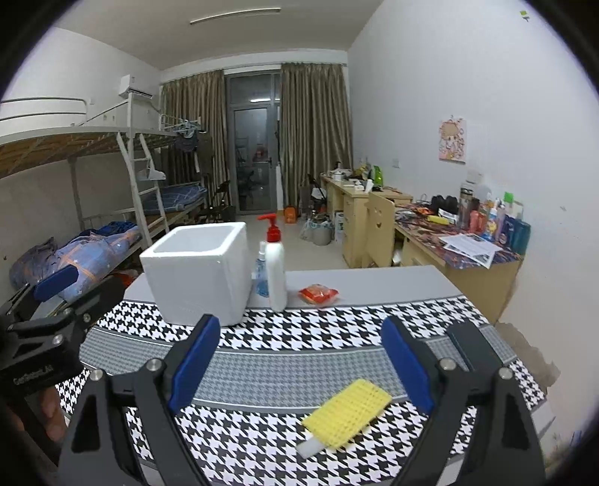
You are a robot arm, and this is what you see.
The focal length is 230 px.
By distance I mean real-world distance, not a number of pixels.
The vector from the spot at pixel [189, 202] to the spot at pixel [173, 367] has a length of 133.6 inches.
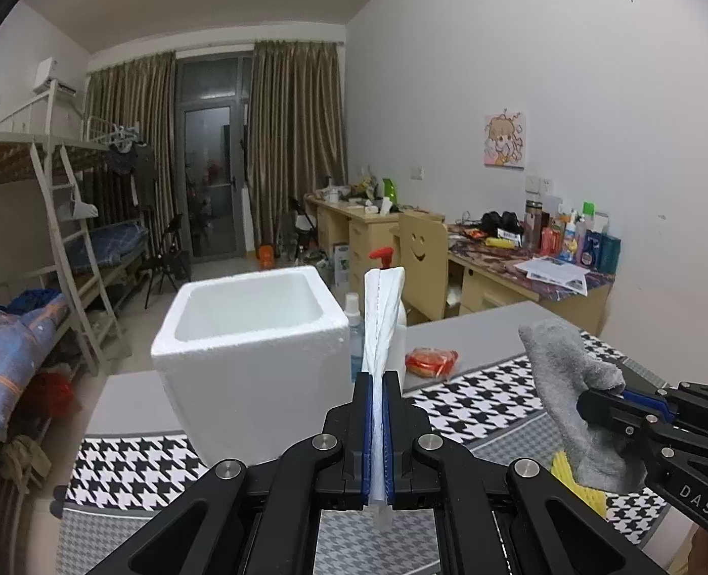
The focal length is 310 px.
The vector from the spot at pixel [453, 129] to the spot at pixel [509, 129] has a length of 19.6 inches.
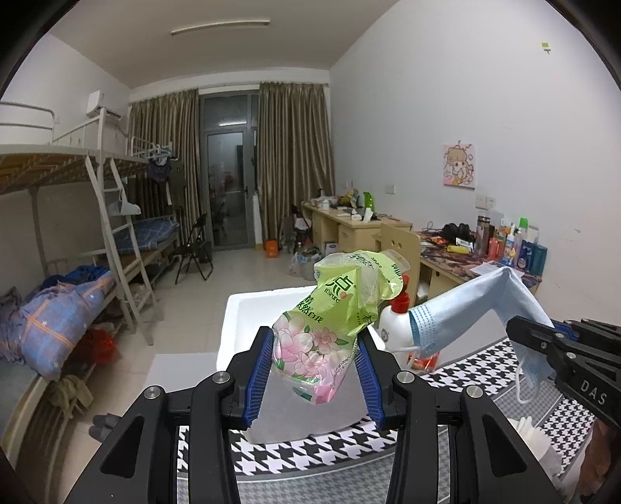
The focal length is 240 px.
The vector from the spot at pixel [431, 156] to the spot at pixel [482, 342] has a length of 62.6 inches.
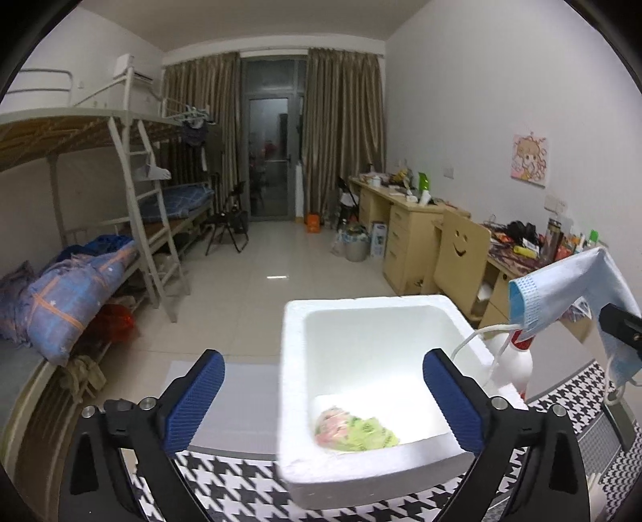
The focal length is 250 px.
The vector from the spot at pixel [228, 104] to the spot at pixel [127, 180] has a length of 95.6 inches.
